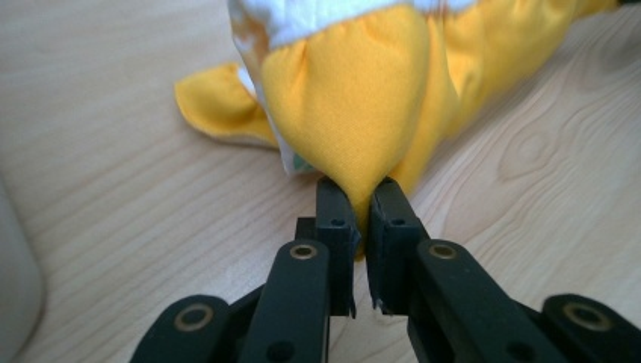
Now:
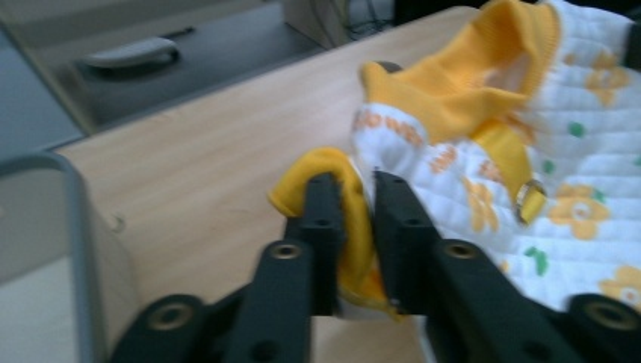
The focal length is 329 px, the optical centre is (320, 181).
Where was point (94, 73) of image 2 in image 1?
out of view
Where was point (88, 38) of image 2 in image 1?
out of view
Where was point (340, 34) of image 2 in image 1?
out of view
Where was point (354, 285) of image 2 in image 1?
moved
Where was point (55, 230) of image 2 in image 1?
out of view
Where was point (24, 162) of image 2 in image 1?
out of view
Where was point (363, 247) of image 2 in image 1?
moved
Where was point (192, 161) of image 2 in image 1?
out of view
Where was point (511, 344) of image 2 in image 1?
on the gripper
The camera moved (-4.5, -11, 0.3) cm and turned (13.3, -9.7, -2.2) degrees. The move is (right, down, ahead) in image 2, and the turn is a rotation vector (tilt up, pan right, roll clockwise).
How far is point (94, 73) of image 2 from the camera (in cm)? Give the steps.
Same point in image 1: out of view, so can't triangulate
Depth ≈ 146.9 cm
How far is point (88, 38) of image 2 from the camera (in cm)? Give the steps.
Same point in image 1: out of view, so can't triangulate
Depth ≈ 97.0 cm
